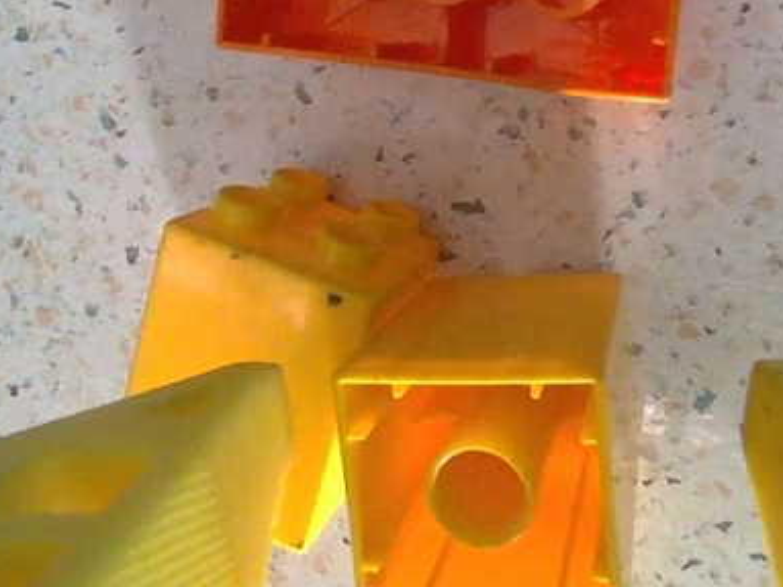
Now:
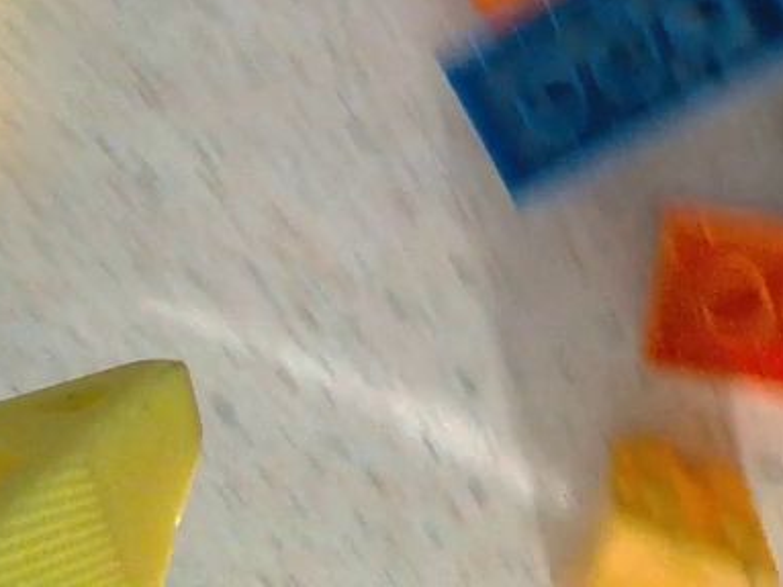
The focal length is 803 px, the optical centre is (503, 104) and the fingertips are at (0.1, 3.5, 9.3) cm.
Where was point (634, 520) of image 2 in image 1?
[193, 228]
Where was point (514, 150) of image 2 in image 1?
out of view
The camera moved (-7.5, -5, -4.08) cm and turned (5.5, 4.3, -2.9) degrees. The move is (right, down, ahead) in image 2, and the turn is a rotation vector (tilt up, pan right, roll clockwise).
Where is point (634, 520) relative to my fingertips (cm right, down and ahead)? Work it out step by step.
Match in image 1: (193, 228)
Lens distortion: small
Without the rotation = (193, 228) rotated by (-5.5, -4.3, 2.9) degrees = (106, 296)
Shift in x = 106 - 634 = -528 px
Pixels from centre = 106 - 503 = -397 px
Depth = (focal length × move right - pixels from centre × move ahead) / shift = (803 × (-7.5) - (-397) × (-4.08)) / (-528) = (-6022.5 - 1619.76) / (-528) = -7642.26 / (-528) = 14.5 cm
Right of the camera = (x - centre x) × depth / focal length = (634 - 503) × 14.5 / 803 = 2.4 cm
Down from the camera = (y - centre y) × depth / focal length = (520 - 104) × 14.5 / 803 = 7.5 cm
From the fingertips = (right, down, depth) - fingertips = (2.4, 7.5, 14.5) - (0.1, 3.5, 9.3) = (2.3, 4.0, 5.2) cm
Between the fingers? no
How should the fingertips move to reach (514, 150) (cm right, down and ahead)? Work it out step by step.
Match in image 1: out of view, so can't triangulate
Depth ≈ 15.6 cm
Right of the camera = (x - centre x) × depth / focal length = (514 - 503) × 15.6 / 803 = 0.2 cm
Down from the camera = (y - centre y) × depth / focal length = (150 - 104) × 15.6 / 803 = 0.9 cm
From the fingertips = (right, down, depth) - fingertips = (0.2, 0.9, 15.6) - (0.1, 3.5, 9.3) = (0.1, -2.6, 6.3) cm
Between the fingers? no
